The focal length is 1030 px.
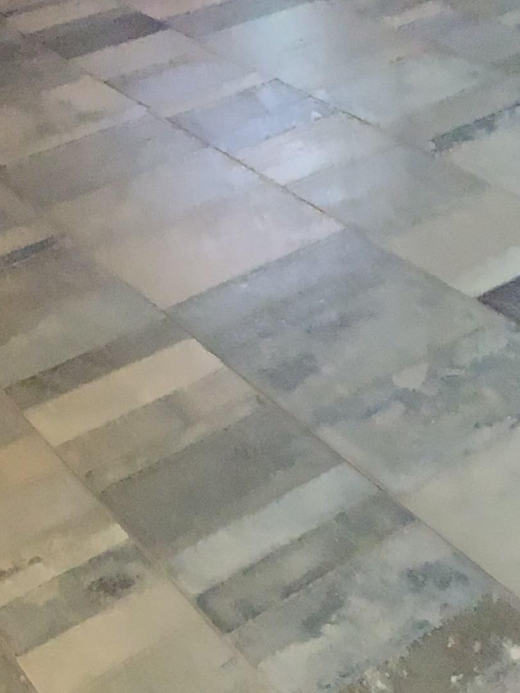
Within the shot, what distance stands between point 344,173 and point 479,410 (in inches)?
42.4

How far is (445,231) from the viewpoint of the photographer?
9.04ft

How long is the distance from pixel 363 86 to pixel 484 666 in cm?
229

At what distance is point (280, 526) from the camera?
1914 millimetres

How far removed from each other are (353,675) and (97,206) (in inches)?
65.1

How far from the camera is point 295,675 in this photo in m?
1.65

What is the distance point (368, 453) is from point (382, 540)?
0.76 feet

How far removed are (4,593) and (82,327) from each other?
81 cm

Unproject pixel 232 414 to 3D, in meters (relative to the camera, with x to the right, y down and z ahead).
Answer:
(-0.06, 0.14, 2.17)

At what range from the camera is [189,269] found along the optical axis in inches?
103

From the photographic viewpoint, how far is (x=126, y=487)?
1996 millimetres

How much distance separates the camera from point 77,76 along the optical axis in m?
3.63

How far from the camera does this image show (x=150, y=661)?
65.7 inches

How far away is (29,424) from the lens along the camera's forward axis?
7.05ft

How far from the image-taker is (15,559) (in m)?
1.85

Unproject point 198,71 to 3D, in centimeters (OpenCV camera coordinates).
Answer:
(-22, -96, 364)

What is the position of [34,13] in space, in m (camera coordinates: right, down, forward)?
(-0.92, -1.35, 4.19)
